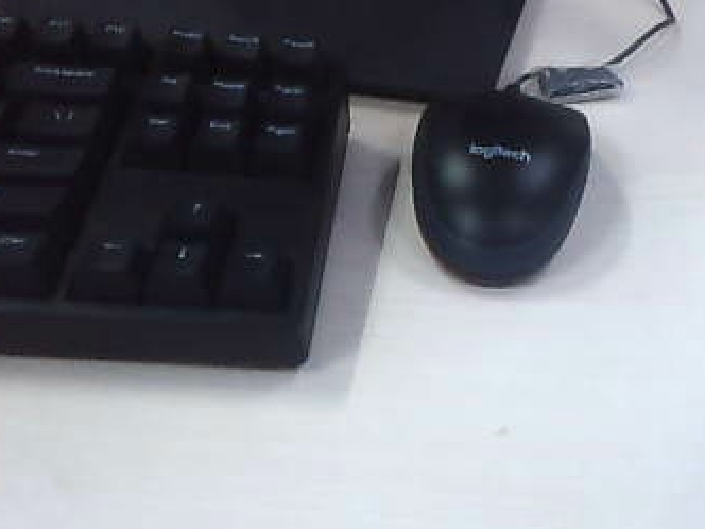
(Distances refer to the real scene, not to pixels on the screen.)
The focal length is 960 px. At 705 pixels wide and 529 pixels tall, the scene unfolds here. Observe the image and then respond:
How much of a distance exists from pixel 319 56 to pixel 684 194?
0.475 feet

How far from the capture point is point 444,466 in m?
0.253

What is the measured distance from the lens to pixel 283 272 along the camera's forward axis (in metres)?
0.275

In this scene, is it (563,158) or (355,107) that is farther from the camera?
(355,107)

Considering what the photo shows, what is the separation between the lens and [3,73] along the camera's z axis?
0.338 meters

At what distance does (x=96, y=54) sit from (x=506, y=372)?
0.178m

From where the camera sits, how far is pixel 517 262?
304mm

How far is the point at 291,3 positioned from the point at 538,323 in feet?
0.753

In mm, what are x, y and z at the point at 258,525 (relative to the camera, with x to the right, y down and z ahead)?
(-23, 65, 239)

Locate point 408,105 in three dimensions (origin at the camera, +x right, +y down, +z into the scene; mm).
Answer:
(24, -66, 407)

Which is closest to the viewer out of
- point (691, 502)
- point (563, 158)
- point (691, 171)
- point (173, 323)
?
point (691, 502)

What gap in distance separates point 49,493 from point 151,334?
1.92 inches

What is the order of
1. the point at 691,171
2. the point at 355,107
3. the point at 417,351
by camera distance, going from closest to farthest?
the point at 417,351 → the point at 691,171 → the point at 355,107

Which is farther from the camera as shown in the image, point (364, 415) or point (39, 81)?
point (39, 81)

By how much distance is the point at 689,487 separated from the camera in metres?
0.246

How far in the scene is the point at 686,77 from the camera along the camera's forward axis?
434 millimetres

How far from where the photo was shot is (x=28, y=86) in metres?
0.329

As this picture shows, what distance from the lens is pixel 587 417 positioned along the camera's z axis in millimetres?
266

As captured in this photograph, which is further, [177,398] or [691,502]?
[177,398]

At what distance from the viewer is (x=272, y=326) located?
0.266 meters

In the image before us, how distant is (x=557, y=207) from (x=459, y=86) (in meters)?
0.115

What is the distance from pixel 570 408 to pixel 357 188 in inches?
5.03

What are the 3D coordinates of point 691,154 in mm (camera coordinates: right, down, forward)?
(137, -45, 382)
